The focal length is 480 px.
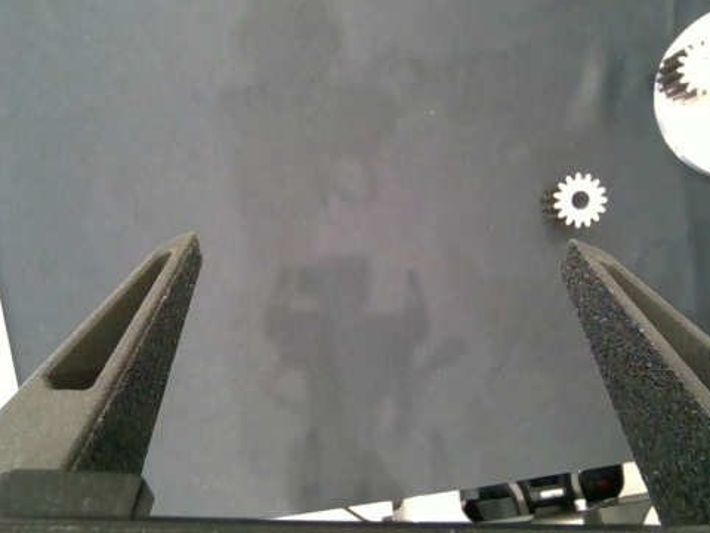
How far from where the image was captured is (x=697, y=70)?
15.10 inches

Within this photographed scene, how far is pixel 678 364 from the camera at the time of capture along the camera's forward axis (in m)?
0.085

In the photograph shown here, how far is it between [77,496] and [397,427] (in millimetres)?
375

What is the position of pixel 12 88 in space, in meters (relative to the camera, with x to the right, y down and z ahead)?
(-0.283, -0.147, 0.385)

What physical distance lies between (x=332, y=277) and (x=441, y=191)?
116mm

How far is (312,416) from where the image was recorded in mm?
409

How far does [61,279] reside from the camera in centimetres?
39.3

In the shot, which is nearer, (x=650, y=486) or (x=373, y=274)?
(x=650, y=486)

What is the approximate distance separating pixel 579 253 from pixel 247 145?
1.065 feet

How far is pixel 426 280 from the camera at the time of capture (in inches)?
16.02

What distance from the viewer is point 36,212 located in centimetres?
39.0

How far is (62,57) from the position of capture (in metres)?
0.385

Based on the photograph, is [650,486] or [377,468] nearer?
[650,486]

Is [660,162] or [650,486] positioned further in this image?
[660,162]

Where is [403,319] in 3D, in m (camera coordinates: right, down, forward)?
(0.040, 0.044, 0.408)

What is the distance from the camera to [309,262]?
0.402 meters

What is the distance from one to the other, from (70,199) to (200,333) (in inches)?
6.12

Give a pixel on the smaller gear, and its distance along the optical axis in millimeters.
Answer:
(580, 200), 391 millimeters
